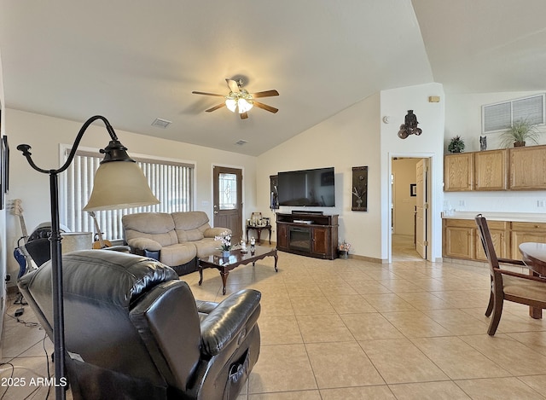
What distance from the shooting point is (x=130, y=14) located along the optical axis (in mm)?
2352

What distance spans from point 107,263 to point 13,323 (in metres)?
2.71

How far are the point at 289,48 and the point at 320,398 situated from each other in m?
3.47

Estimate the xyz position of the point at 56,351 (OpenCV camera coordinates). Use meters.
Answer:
(-0.77, 0.54, 0.92)

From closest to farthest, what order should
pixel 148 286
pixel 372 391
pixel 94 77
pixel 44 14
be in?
pixel 148 286 < pixel 372 391 < pixel 44 14 < pixel 94 77

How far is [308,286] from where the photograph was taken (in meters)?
3.58

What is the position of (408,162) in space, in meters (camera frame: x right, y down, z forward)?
(4.17, -1.16, 7.89)

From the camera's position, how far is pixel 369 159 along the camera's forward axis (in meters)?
4.88

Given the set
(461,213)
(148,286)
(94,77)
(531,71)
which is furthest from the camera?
(461,213)

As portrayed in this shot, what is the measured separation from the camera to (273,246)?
655 centimetres

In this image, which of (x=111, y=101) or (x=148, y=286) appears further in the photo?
(x=111, y=101)

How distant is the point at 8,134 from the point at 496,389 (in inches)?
225

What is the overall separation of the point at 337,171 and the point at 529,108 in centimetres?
334

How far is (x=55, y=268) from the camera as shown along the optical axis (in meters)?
0.92

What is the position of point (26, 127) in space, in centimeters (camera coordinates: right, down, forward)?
(-346, -102, 360)

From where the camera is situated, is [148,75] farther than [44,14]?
Yes

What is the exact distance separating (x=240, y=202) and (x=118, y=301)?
19.2 feet

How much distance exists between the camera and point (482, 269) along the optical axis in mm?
4238

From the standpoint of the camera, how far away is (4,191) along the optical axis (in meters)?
2.33

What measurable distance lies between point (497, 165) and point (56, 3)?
6.14 metres

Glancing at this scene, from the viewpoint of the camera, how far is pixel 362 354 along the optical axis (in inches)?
79.5

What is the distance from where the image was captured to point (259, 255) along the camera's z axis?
12.6 feet

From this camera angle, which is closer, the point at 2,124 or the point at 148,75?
the point at 2,124
